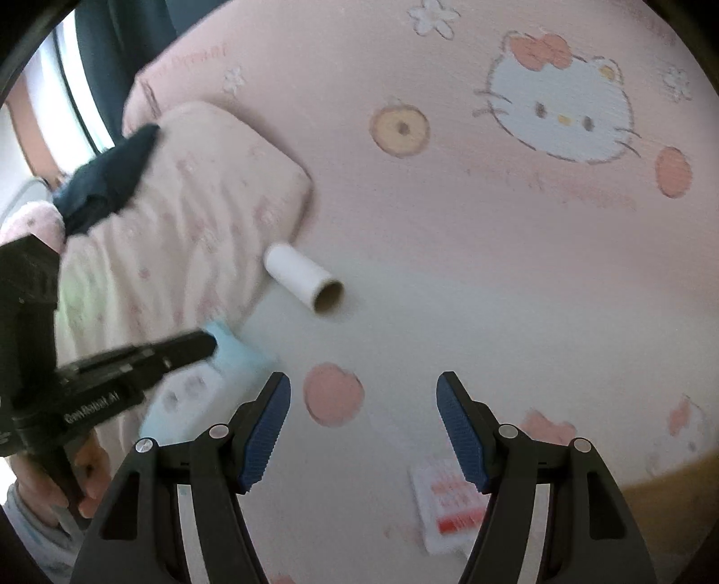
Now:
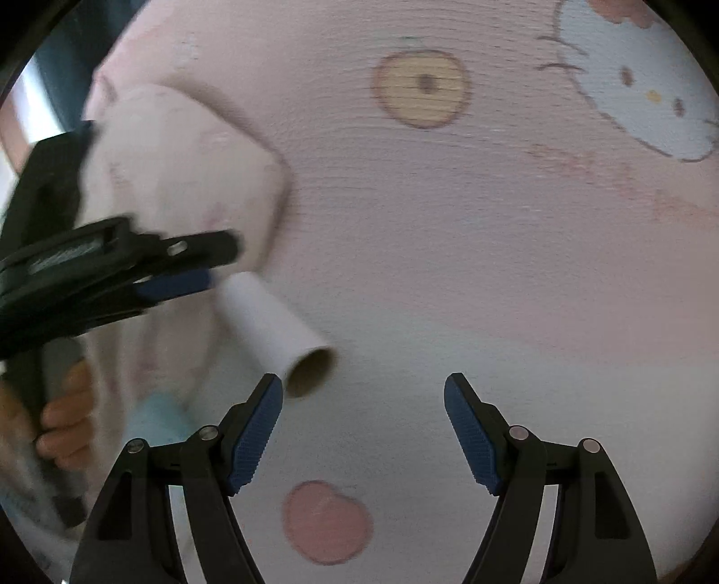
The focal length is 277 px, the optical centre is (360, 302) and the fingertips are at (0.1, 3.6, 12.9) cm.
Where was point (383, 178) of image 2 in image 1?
[375, 188]
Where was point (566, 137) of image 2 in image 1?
[494, 157]
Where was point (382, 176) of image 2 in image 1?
[374, 187]
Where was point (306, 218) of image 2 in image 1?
[324, 209]
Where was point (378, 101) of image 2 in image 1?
[373, 138]
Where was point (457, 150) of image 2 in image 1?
[421, 170]
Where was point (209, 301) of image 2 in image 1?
[257, 259]
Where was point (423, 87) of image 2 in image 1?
[401, 131]
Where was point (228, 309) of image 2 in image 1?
[270, 264]
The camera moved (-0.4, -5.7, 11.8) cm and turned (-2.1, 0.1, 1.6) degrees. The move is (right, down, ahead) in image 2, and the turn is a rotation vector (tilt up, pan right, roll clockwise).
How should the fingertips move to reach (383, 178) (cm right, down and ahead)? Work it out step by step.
Same point in image 1: (375, 188)
Lens distortion: small
Corrected for the turn = (375, 188) rotated by (2.1, -0.1, -1.6) degrees = (371, 176)
Shift in x = 371 − 383 = -12 px
Pixels from centre = 371 − 360 = 11 px
Depth = (focal length × move right − pixels from centre × move ahead) ÷ shift = (277 × (-0.4) − 11 × 11.8) ÷ (-12) = (-110.8 − 129.8) ÷ (-12) = -240.6 ÷ (-12) = 20.1 cm
Right of the camera ≈ 1.8 cm
Down from the camera ≈ -9.7 cm
From the fingertips = (right, down, depth) − fingertips = (1.8, -9.7, 20.1) − (0.1, 3.6, 12.9) = (1.7, -13.3, 7.2) cm
Would closing now pinch that exact spot? no
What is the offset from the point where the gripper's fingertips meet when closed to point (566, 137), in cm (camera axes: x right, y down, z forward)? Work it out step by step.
Same point in image 1: (494, 157)
Lens distortion: too large to triangulate
Depth by eye ≈ 12.8 cm
Right of the camera ≈ 14.6 cm
Down from the camera ≈ -11.7 cm
From the fingertips = (right, down, depth) − fingertips = (14.6, -11.7, 12.8) − (0.1, 3.6, 12.9) = (14.5, -15.3, -0.1) cm
Would closing now pinch that exact spot? no
